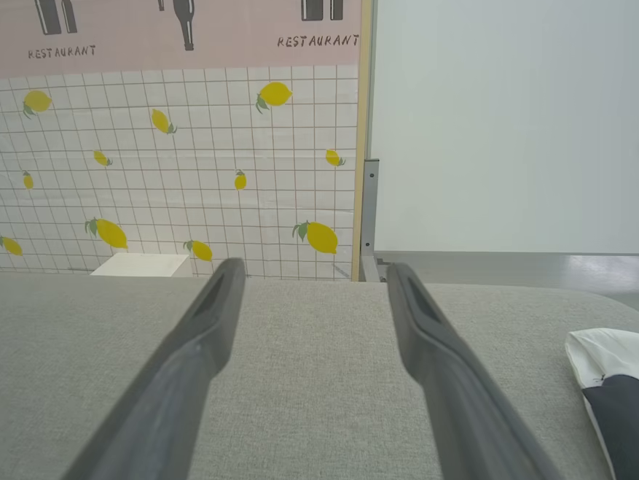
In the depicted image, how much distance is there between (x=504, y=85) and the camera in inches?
34.55

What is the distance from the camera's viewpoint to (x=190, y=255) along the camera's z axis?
94.6 cm

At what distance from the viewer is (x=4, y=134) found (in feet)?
2.729

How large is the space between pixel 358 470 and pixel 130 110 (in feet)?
2.809

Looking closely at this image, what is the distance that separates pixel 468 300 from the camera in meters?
0.403

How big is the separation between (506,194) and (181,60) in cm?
88.2

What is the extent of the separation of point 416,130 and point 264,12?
0.462 metres

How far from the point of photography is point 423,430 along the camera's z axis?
0.824 ft

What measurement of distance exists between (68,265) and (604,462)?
1186mm

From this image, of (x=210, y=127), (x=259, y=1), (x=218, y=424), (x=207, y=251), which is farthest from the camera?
(x=207, y=251)

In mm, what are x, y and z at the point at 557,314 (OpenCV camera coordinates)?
(249, 79, 386)

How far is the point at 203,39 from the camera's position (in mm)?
728

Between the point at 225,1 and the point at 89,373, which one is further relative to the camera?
the point at 225,1

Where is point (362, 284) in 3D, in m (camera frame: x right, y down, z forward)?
(0.050, 0.052, 0.424)

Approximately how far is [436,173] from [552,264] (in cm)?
46.5

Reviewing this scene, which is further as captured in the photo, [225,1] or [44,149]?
[44,149]

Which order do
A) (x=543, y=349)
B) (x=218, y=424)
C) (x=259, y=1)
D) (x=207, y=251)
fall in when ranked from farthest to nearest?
(x=207, y=251) → (x=259, y=1) → (x=543, y=349) → (x=218, y=424)

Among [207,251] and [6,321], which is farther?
[207,251]

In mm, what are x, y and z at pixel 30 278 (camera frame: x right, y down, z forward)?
(-380, 51, 444)

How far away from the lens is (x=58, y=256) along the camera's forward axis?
0.978 m

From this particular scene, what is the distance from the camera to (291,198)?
0.859m

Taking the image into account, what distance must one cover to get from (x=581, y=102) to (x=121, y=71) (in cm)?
108.7

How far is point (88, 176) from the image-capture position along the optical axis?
0.868 meters
